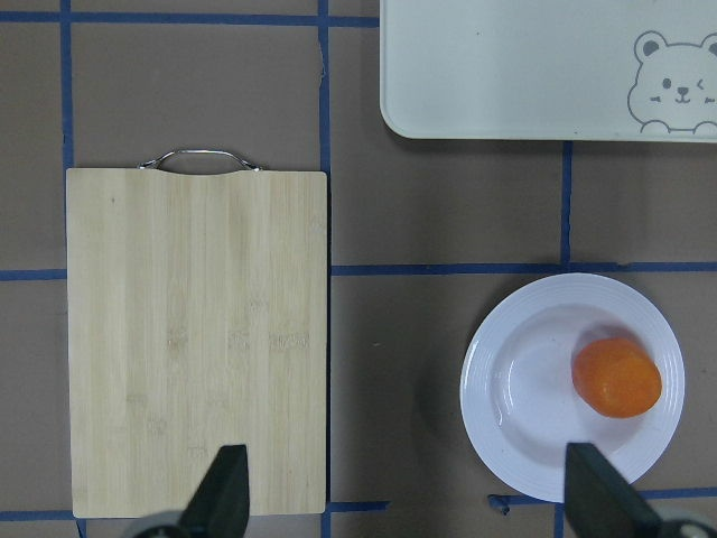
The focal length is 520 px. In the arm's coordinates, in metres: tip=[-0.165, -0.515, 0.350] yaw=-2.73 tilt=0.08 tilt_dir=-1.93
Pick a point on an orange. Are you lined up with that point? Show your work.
Orange: at (616, 378)
Where the gripper would land: (354, 311)
Error right in the picture ≈ 0.231 m
Error up in the picture ≈ -0.056 m
Picture right, in the arm's axes = (cos(yaw), sin(yaw)) = (cos(-2.73), sin(-2.73)) = (-0.916, -0.400)
Picture up, in the arm's axes = (-sin(yaw), cos(yaw)) = (0.400, -0.916)
Move = error right × picture right + error up × picture up = 0.231 × (-0.916, -0.400) + (-0.056) × (0.400, -0.916) = (-0.234, -0.041) m
Goal = tip + move = (-0.165, -0.515) + (-0.234, -0.041) = (-0.399, -0.556) m
Length of the move = √((-0.234)² + (-0.041)²) = 0.238 m
Lined up (within 0.02 m)? 0.238 ≥ 0.02, so no
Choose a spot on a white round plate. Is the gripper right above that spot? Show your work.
White round plate: at (523, 409)
Where the gripper would land: (354, 311)
Error right in the picture ≈ 0.169 m
Error up in the picture ≈ -0.102 m
Picture right, in the arm's axes = (cos(yaw), sin(yaw)) = (cos(-2.73), sin(-2.73)) = (-0.916, -0.400)
Picture up, in the arm's axes = (-sin(yaw), cos(yaw)) = (0.400, -0.916)
Move = error right × picture right + error up × picture up = 0.169 × (-0.916, -0.400) + (-0.102) × (0.400, -0.916) = (-0.196, 0.026) m
Goal = tip + move = (-0.165, -0.515) + (-0.196, 0.026) = (-0.361, -0.489) m
Length of the move = √((-0.196)² + 0.026²) = 0.198 m
Lined up (within 0.02 m)? 0.198 ≥ 0.02, so no
